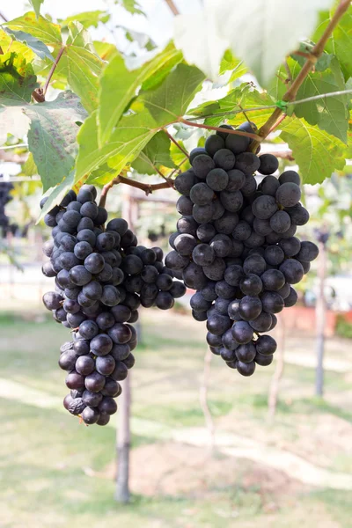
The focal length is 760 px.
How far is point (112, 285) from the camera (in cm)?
75.8
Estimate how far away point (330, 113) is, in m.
0.72
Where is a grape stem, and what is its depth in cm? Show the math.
Location: (221, 129)
Endpoints: (179, 121), (262, 137)
Apparent size = √((262 − 179)² + (137 − 121)²) = 85 px
Actual size ≈ 7.7 cm
Distance = focal length × actual size / apparent size = 760 × 7.7 / 85 = 68.8 cm
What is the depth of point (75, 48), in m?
0.85
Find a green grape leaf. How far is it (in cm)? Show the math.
Location: (138, 122)
Endpoints: (77, 171), (201, 73)
Apparent size = √((201 − 77)² + (171 − 73)²) = 158 px
Actual size ≈ 13.5 cm
Distance = focal length × actual size / apparent size = 760 × 13.5 / 158 = 64.9 cm
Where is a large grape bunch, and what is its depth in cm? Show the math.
Location: (239, 245)
Endpoints: (227, 126), (248, 374)
Apparent size = √((248 − 227)² + (374 − 126)²) = 249 px
Actual size ≈ 23.0 cm
Distance = focal length × actual size / apparent size = 760 × 23.0 / 249 = 70.2 cm
